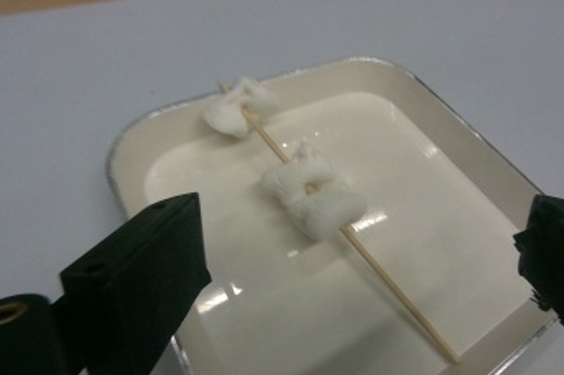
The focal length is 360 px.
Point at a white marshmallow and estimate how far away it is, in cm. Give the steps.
Position in the image: (222, 117)
Edges: (215, 129), (265, 89)
Size in the image = √((265 − 215)² + (129 − 89)²) = 64 px
True size ≈ 2.9 cm
Depth = focal length × true size / size in the image = 360 × 2.9 / 64 = 16.3 cm
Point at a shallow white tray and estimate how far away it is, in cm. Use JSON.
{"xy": [298, 328], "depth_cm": 12.5}
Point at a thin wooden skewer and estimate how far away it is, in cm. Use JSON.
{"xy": [443, 347], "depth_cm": 12.7}
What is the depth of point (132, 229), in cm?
7.4
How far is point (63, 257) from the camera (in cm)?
12.9
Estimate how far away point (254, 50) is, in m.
0.215
